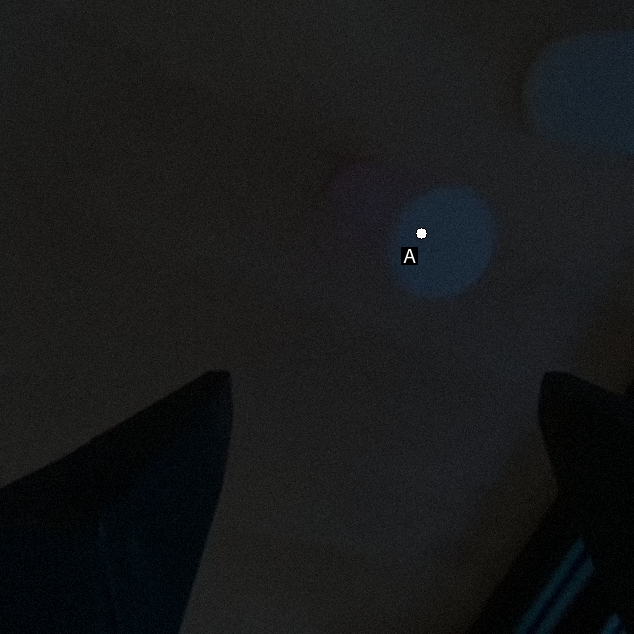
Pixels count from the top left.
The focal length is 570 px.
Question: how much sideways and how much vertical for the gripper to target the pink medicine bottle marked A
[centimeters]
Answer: 1.2 centimeters to the right, 2.5 centimeters up.

